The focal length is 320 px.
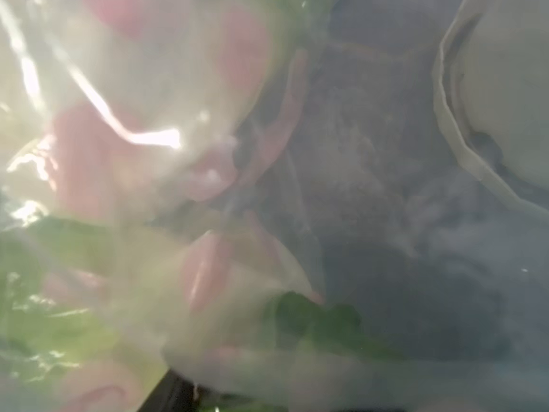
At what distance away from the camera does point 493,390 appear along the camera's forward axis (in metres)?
0.177

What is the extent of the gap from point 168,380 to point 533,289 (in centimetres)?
20.3

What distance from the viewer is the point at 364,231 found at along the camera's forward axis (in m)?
0.195

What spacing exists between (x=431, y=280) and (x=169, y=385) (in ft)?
0.523

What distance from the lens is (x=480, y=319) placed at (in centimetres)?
18.4

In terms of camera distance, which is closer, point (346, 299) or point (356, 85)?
point (346, 299)

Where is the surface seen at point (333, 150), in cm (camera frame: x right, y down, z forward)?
(3.8, -3.3, 20.5)

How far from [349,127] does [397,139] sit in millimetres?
31

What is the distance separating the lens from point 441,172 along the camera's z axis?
201 mm

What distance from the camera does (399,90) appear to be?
212mm

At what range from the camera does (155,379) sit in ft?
0.557

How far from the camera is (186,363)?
0.298 ft

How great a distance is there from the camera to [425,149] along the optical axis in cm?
20.4

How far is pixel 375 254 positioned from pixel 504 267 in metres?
0.074

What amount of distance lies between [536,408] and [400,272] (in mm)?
93

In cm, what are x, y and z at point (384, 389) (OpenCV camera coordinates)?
(6.0, 9.2, 17.7)

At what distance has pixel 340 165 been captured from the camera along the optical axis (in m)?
0.203

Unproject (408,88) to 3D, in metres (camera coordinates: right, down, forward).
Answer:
(0.088, -0.072, 0.212)

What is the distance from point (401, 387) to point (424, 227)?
0.084m
